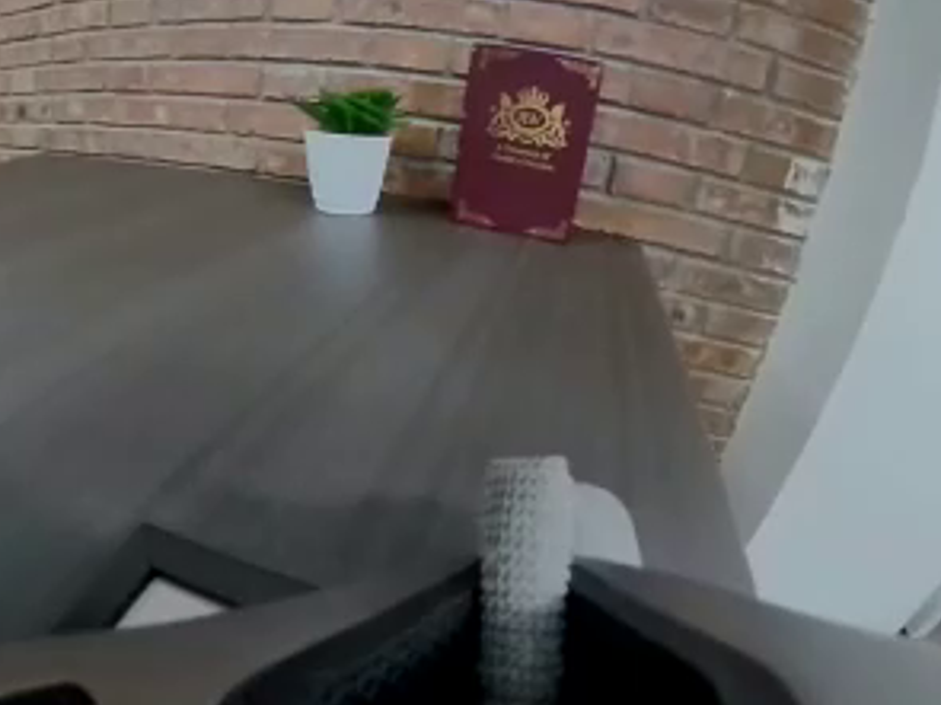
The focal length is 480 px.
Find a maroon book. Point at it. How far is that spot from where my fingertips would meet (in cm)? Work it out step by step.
Where the fingertips would meet: at (492, 548), depth ~ 10.7 cm
Maroon book: at (527, 110), depth ~ 53.8 cm
Forward = object depth - fingertip depth = 53.8 - 10.7 = 43.1 cm
Right of the fingertips ~ 1.4 cm
Down from the fingertips ~ -30.2 cm
Distance = sqrt(forward**2 + right**2 + down**2) = sqrt(43.1**2 + 1.4**2 + (-30.2)**2) = 52.6 cm
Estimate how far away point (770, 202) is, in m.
0.620
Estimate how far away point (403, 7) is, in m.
0.585
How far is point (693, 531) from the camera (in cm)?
19.6
